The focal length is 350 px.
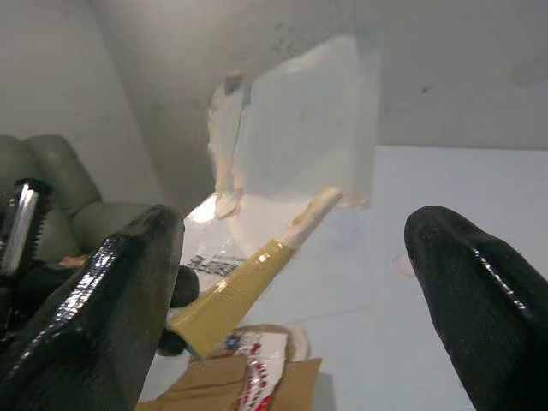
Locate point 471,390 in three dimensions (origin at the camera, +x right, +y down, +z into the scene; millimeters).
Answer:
(42, 39, 71)

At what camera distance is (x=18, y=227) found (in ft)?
0.517

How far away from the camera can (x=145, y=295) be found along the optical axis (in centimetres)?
7.3

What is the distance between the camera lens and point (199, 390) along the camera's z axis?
0.959 ft

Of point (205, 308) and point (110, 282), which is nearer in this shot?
point (110, 282)

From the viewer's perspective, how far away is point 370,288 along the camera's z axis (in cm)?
36.3

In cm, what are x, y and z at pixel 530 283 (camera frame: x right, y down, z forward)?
(4.7, 1.5, 6.2)

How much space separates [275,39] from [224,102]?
0.751 metres

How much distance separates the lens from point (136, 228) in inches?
3.11

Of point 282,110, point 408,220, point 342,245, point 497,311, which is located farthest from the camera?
point 342,245

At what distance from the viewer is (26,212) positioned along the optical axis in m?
0.161

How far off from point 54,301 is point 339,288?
34.5cm

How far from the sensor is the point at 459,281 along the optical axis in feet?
0.242

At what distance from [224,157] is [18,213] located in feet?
0.370

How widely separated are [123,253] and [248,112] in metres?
0.157

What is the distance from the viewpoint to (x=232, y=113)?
22.2cm

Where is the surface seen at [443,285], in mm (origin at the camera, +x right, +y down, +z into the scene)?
(41, 19, 80)

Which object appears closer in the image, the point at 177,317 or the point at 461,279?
the point at 461,279

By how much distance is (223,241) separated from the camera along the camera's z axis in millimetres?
185

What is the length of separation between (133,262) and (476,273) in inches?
2.71

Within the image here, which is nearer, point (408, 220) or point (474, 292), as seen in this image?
point (474, 292)

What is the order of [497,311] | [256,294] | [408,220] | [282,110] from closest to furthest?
[497,311] → [408,220] → [256,294] → [282,110]

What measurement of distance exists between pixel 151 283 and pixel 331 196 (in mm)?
82
